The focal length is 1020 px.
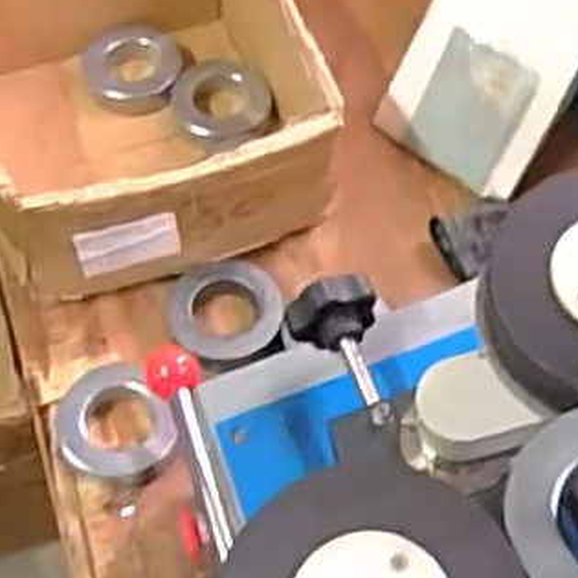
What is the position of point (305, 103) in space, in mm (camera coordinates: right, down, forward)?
(15, -164, 894)

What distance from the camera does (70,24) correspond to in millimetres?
1091

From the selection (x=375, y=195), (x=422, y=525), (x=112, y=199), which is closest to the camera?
(x=422, y=525)

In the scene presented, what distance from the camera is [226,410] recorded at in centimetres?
72.7

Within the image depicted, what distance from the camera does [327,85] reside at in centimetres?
91.0

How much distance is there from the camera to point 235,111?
3.559 ft

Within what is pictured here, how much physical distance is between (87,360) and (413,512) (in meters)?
0.552

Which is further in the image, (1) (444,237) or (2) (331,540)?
(1) (444,237)

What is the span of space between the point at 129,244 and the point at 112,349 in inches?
4.07

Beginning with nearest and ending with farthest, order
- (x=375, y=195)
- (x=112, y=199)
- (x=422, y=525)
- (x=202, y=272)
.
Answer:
(x=422, y=525)
(x=112, y=199)
(x=202, y=272)
(x=375, y=195)

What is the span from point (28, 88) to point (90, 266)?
11.17 inches

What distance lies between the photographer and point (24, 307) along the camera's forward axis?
38.61 inches

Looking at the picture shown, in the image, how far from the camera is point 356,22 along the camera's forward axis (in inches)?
50.49

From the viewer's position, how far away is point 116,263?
929 mm

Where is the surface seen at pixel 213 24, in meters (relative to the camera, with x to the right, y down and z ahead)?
(-0.085, -0.299, 1.141)

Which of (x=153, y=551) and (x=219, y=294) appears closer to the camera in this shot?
(x=153, y=551)

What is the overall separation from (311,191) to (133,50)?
29.5cm

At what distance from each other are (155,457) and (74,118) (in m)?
0.403

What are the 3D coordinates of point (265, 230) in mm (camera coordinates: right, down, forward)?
(-23, -57, 977)

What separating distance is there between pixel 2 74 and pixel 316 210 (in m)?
0.389

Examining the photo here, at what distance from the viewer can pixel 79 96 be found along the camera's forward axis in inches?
42.88

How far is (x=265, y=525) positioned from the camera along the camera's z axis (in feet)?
1.488
